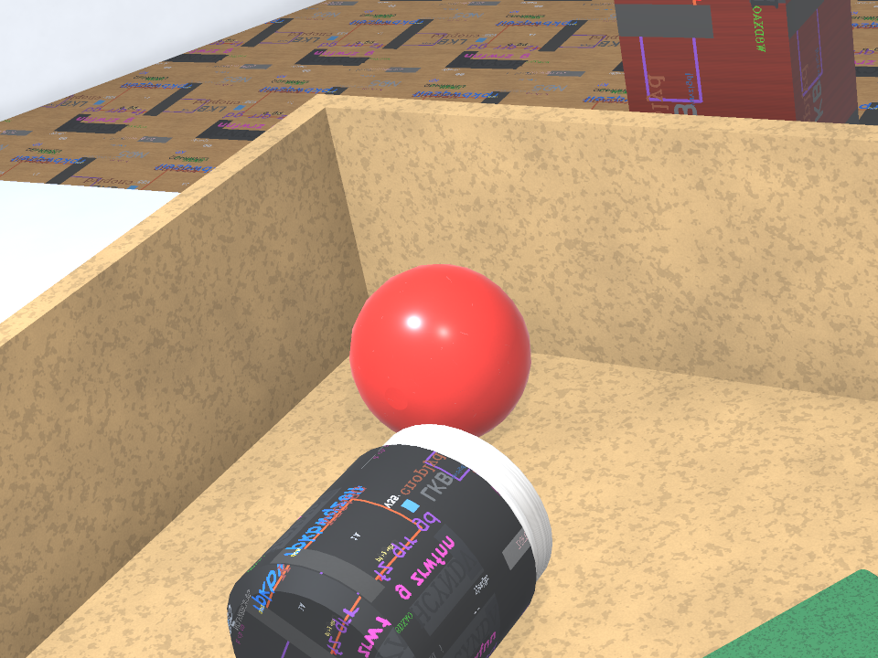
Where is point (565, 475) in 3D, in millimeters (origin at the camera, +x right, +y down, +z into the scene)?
(51, 59, 707)

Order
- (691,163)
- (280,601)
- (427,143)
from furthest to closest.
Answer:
(427,143)
(691,163)
(280,601)

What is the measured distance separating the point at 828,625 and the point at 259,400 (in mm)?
299

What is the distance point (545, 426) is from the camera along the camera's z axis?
2.432 feet

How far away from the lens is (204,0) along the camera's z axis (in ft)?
11.318

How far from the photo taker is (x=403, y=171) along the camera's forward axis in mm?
782

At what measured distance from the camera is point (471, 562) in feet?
1.865

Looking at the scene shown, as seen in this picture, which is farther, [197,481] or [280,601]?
[197,481]

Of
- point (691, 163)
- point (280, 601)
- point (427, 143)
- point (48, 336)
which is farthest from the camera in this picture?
point (427, 143)

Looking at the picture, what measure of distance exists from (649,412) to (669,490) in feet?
0.191

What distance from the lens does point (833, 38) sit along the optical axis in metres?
0.724

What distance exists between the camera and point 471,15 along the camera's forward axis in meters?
3.344

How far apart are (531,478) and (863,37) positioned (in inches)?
92.50

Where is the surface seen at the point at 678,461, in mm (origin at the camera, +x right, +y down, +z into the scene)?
(96, 53, 701)

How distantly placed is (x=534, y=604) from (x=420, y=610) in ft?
0.328

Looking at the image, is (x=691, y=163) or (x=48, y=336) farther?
(x=691, y=163)

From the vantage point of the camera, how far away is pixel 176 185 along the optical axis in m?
2.877

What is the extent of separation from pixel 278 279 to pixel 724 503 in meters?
0.225

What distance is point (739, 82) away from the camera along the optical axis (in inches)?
27.56

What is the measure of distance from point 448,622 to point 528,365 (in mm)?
189

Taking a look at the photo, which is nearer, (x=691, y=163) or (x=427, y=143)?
(x=691, y=163)

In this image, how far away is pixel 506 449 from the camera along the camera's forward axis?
732mm

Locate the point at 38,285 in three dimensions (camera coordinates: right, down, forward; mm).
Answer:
(-221, -24, 965)
